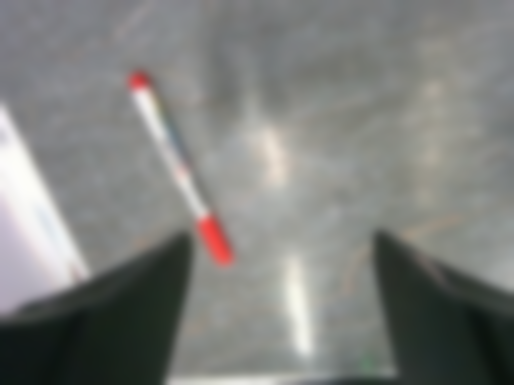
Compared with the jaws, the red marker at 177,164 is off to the left.
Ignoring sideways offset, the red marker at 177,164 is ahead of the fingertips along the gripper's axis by 7 centimeters.
